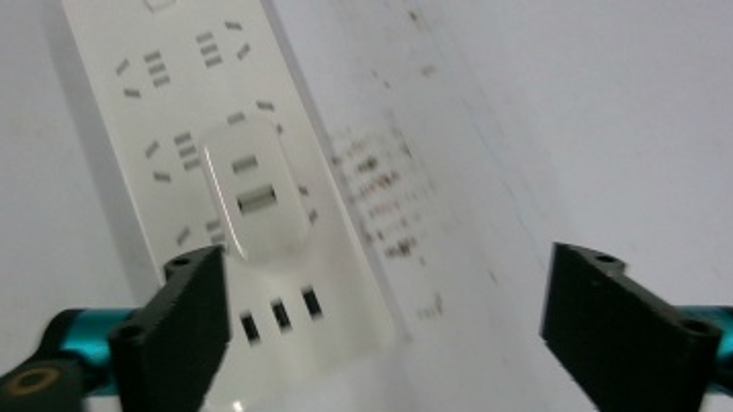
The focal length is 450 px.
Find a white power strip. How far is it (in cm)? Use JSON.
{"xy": [230, 183], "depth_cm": 19.5}
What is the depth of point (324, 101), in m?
0.231
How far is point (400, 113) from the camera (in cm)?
23.1
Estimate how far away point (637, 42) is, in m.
0.239
